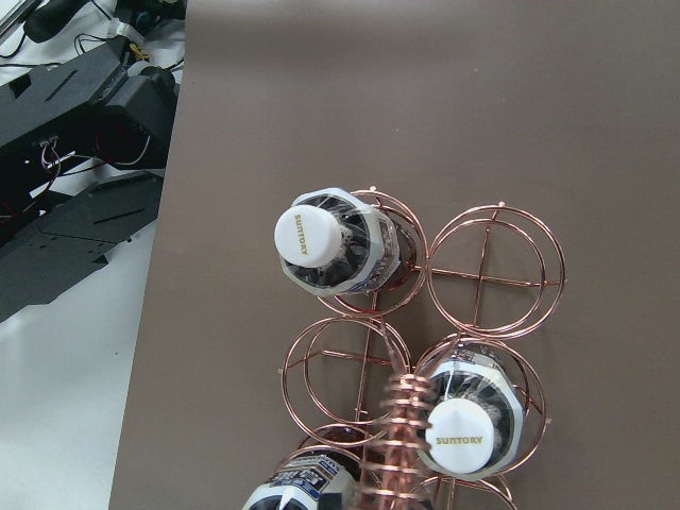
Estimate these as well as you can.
In this image, the depth of the basket located at (494, 270) is roughly 427 mm.
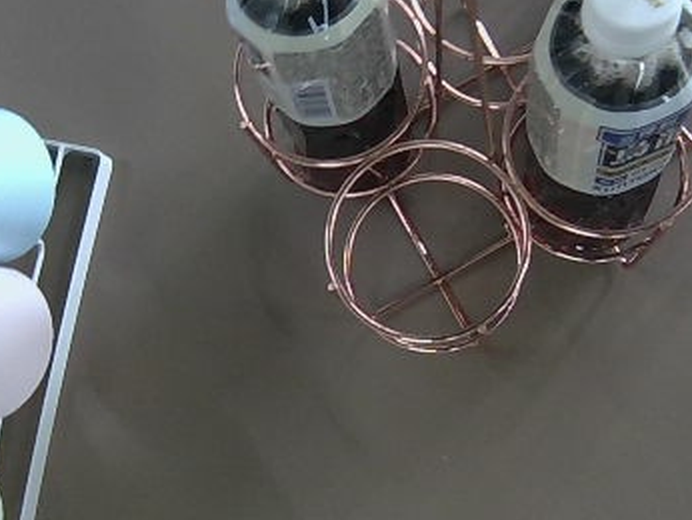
In this image, the depth of the spot at pixel (461, 307) is roughly 493 mm.
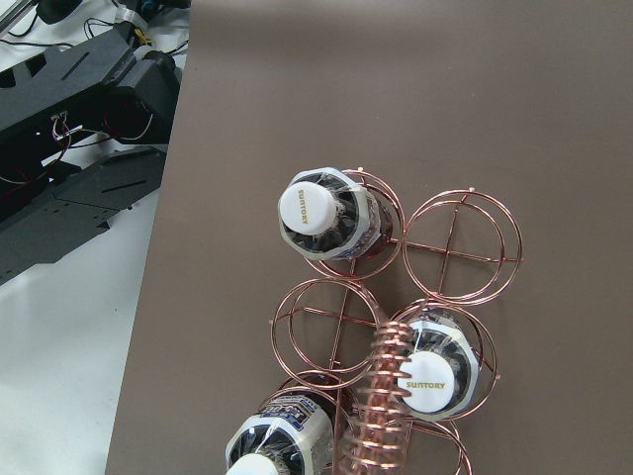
In this image, the depth of the coiled handle located at (381, 396) is roughly 259 mm.
